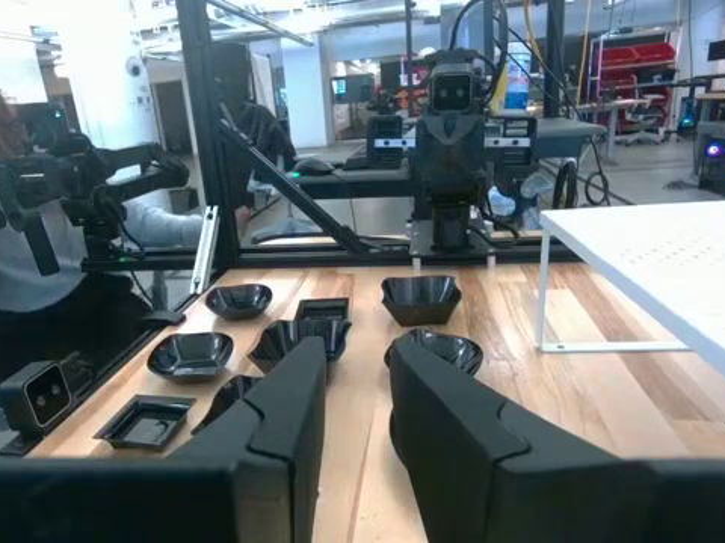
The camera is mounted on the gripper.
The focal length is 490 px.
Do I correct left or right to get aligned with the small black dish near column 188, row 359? left
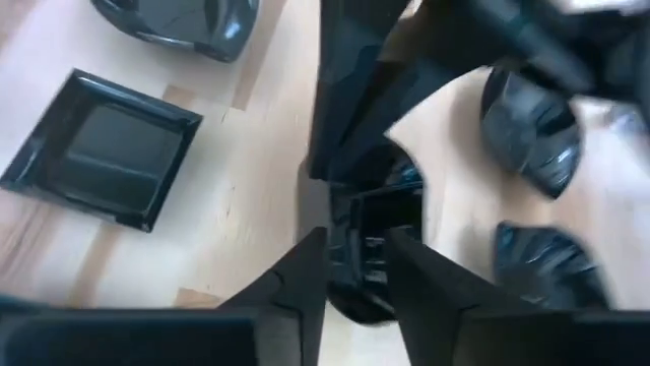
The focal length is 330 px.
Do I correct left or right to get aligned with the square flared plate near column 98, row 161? left
